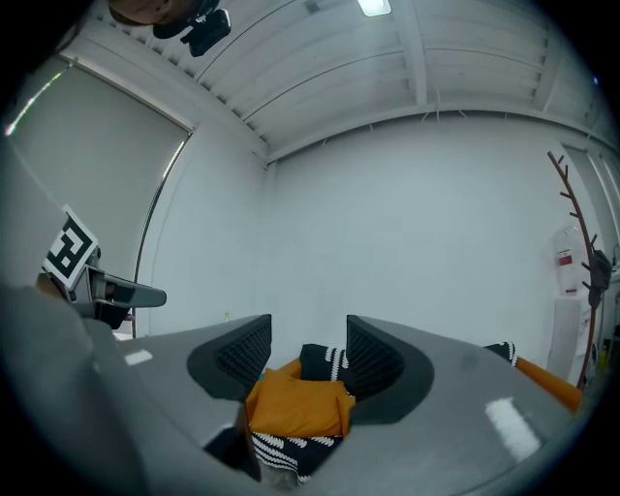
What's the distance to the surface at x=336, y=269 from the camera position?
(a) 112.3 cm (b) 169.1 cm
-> a
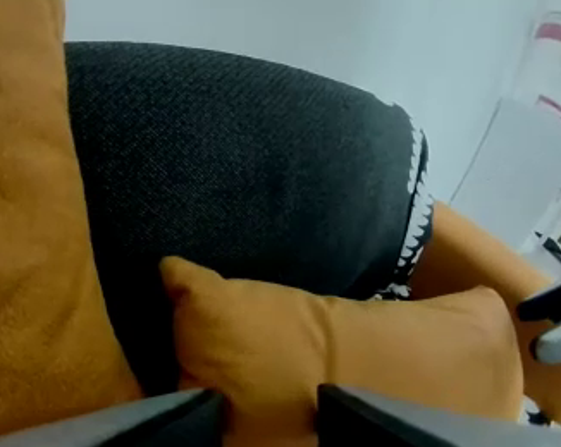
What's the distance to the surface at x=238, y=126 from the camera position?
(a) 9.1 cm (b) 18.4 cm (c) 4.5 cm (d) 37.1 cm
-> b
